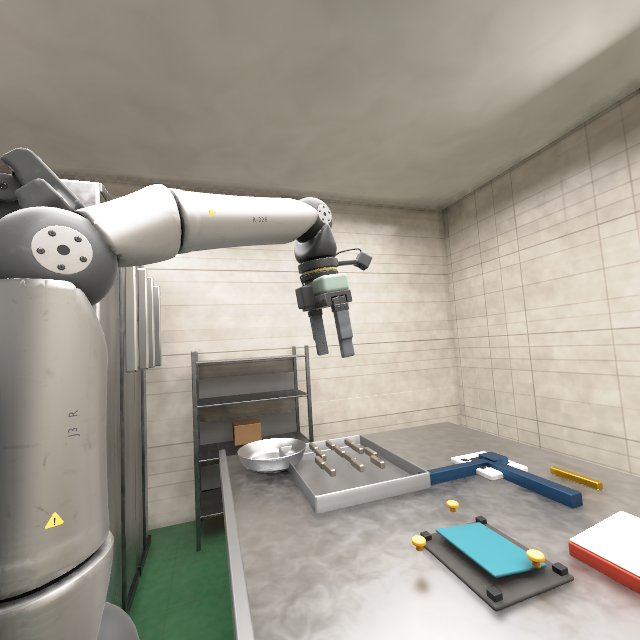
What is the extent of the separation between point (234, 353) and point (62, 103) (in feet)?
6.89

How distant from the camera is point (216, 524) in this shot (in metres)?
2.74

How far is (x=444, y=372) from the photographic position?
3.79 m

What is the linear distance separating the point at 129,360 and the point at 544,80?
2972 mm

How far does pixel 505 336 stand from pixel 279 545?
9.802 ft

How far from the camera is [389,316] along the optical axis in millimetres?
3632

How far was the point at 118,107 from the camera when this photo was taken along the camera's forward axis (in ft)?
6.78

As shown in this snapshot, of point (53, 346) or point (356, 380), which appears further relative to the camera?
point (356, 380)

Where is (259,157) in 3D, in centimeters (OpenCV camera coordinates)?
(-49.6, -133.2, 269.0)

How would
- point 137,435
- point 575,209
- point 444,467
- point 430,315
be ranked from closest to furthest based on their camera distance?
point 444,467 → point 137,435 → point 575,209 → point 430,315

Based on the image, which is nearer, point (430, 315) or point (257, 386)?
point (257, 386)

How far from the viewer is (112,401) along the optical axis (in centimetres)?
171.5

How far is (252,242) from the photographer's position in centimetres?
46.4

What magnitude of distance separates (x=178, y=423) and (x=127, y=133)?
7.504 ft

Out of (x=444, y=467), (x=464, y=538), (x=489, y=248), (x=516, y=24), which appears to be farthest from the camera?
(x=489, y=248)

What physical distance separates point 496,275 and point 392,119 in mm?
1847

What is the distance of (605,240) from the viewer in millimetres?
2372

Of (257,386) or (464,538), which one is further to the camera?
(257,386)

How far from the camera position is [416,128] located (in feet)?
8.01

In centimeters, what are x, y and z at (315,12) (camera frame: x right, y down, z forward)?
(-2.1, -145.2, 155.0)

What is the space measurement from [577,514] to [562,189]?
2580mm

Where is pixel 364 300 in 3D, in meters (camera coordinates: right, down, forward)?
(0.482, -0.211, 3.553)

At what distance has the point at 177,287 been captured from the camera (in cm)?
296.8
